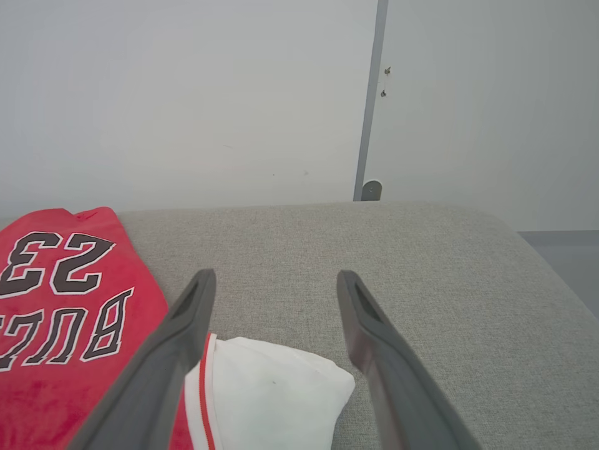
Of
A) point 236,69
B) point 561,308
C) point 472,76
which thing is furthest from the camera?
point 472,76

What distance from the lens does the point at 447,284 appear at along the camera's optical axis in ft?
1.01

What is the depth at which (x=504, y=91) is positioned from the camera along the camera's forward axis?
24.11 inches

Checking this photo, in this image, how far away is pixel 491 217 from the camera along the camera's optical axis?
1.420 ft

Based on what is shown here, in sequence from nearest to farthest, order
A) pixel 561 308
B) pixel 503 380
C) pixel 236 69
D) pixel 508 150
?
pixel 503 380 < pixel 561 308 < pixel 236 69 < pixel 508 150

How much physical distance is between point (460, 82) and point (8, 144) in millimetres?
836

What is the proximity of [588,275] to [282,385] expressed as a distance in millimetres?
1091

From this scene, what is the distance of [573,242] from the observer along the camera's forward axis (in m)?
0.83

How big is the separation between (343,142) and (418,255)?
0.30 m

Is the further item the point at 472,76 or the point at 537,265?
the point at 472,76

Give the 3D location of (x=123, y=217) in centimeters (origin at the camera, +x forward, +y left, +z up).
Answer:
(40.8, 24.4, 1.1)

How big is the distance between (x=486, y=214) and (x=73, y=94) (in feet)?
2.17

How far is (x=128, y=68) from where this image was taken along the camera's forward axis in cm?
48.0

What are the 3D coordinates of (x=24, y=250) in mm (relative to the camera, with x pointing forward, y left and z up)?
(263, 259, -23)

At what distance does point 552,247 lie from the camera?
33.08 inches

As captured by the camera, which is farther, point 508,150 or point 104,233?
point 508,150

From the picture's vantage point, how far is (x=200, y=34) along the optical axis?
46.6 cm

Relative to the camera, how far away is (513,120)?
2.113 feet

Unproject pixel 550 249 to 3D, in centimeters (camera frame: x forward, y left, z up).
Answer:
(84.1, -65.8, -6.6)

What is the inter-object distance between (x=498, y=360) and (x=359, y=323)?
22.5 cm

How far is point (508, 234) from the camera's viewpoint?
393 mm

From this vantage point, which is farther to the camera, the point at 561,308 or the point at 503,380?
the point at 561,308

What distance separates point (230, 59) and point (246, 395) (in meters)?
0.48
